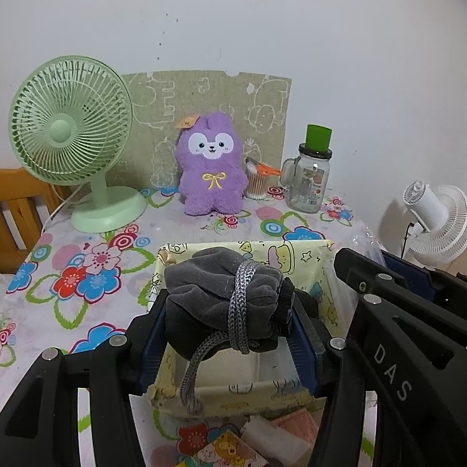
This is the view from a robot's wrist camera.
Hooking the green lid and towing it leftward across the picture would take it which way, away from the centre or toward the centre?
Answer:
toward the centre
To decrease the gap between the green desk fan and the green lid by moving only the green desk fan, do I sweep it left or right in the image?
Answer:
right
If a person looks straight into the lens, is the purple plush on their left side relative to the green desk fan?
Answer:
yes
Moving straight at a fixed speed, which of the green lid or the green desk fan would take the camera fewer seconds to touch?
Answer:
the green desk fan
